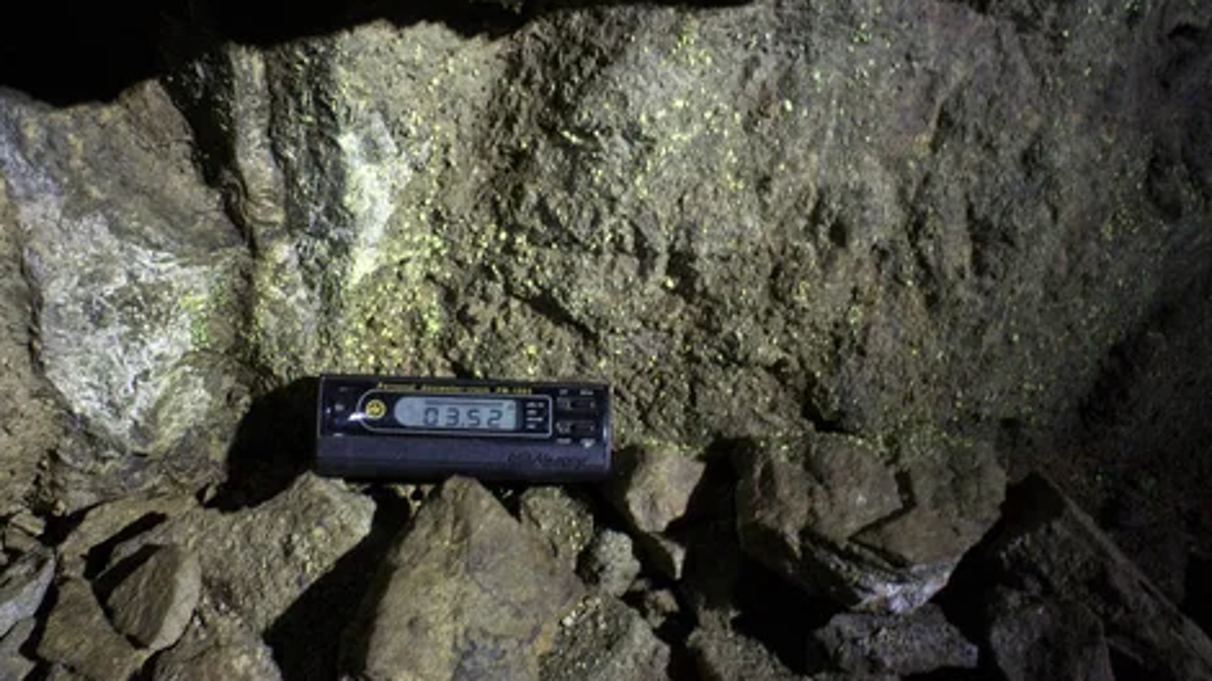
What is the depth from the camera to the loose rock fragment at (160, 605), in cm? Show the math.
Edge pixels: (119, 633), (195, 556)
Physical size parallel to the image plane ≈ 4.4 cm
Size in the image = √((195 - 119)² + (633 - 556)²) = 108 px
Focal length ≈ 910 px
Depth = focal length × physical size / size in the image = 910 × 4.4 / 108 = 37.1 cm
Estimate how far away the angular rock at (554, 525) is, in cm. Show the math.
Edge pixels: (525, 490), (584, 551)
Physical size parallel to the image plane ≈ 3.7 cm
Size in the image = √((584 - 525)² + (551 - 490)²) = 85 px
Depth = focal length × physical size / size in the image = 910 × 3.7 / 85 = 39.6 cm
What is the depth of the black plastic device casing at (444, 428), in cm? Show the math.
Edge pixels: (314, 424), (612, 435)
Physical size parallel to the image plane ≈ 12.6 cm
Size in the image = √((612 - 314)² + (435 - 424)²) = 298 px
Depth = focal length × physical size / size in the image = 910 × 12.6 / 298 = 38.5 cm
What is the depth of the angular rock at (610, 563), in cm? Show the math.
Edge pixels: (630, 537), (592, 589)
Physical size parallel to the image plane ≈ 2.8 cm
Size in the image = √((630 - 592)² + (589 - 537)²) = 64 px
Depth = focal length × physical size / size in the image = 910 × 2.8 / 64 = 39.8 cm
